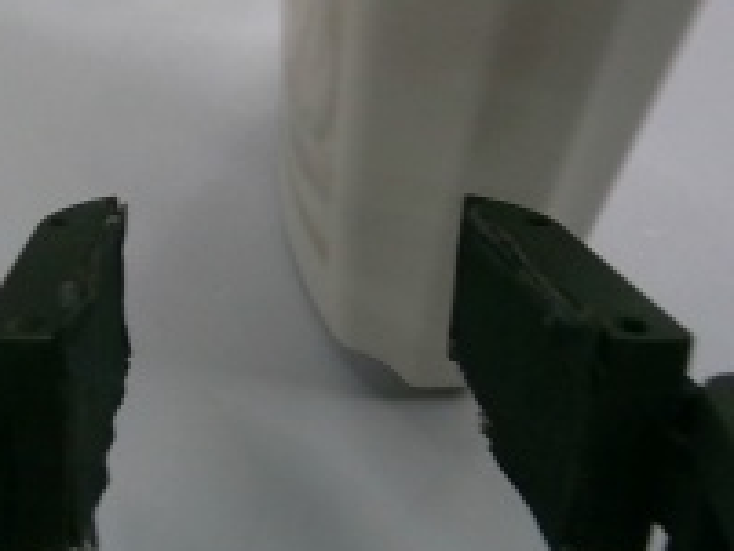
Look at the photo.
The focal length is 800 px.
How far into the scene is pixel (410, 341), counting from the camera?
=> 14.6 centimetres
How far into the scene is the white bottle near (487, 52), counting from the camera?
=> 10.2 centimetres
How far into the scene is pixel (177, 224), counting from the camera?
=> 17.7 centimetres
